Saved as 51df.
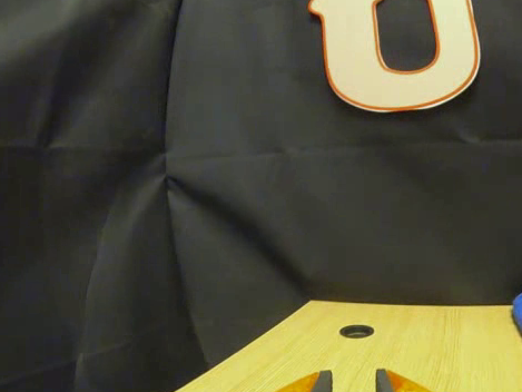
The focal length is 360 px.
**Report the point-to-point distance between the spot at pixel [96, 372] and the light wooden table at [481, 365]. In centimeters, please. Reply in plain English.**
A string stretched from the spot at pixel [96, 372] to the light wooden table at [481, 365] would measure 59.1 cm.

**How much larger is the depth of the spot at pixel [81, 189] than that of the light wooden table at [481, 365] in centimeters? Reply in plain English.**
In this image, the spot at pixel [81, 189] is behind the light wooden table at [481, 365] by roughly 21.2 cm.

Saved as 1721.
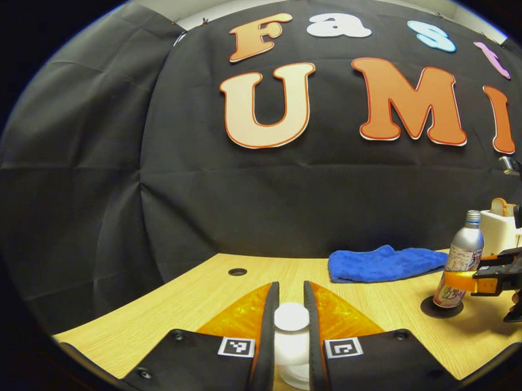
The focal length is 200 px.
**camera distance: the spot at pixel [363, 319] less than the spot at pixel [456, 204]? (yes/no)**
Yes

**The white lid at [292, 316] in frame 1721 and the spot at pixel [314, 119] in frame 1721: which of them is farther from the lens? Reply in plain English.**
When the white lid at [292, 316] in frame 1721 and the spot at pixel [314, 119] in frame 1721 are compared by camera distance, the farther is the spot at pixel [314, 119] in frame 1721.

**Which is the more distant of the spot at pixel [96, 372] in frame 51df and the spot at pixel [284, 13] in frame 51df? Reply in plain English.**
Depth comparison of the spot at pixel [96, 372] in frame 51df and the spot at pixel [284, 13] in frame 51df: the farther is the spot at pixel [284, 13] in frame 51df.

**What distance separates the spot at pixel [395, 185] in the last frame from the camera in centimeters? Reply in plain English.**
The distance from the camera to the spot at pixel [395, 185] in the last frame is 47.8 cm.

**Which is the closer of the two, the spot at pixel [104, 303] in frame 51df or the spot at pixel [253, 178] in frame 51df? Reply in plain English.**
Comparing the spot at pixel [104, 303] in frame 51df with the spot at pixel [253, 178] in frame 51df, the nearer to the camera is the spot at pixel [104, 303] in frame 51df.

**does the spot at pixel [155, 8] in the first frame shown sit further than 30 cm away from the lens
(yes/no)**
Yes

